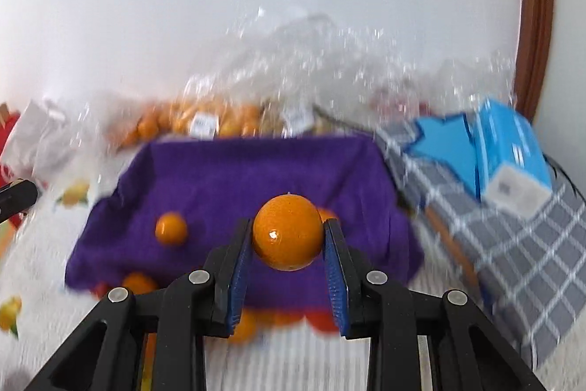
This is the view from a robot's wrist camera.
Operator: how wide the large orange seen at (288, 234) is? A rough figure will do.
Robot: about 3 cm
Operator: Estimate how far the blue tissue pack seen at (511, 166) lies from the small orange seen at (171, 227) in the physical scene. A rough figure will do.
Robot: about 35 cm
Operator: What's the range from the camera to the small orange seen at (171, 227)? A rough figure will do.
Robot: about 25 cm
